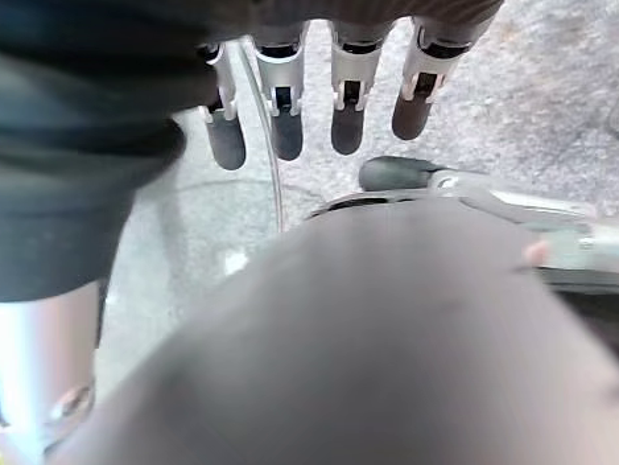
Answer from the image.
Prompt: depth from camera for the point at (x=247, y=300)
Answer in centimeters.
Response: 12.9 centimeters

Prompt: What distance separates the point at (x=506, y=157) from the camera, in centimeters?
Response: 62.3 centimeters

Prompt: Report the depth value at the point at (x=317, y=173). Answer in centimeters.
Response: 68.1 centimeters

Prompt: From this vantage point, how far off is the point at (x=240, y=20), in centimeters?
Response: 6.3 centimeters

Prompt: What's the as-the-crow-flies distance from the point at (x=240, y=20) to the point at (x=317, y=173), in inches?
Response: 24.5 inches

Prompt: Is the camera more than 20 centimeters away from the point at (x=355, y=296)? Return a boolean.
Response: false

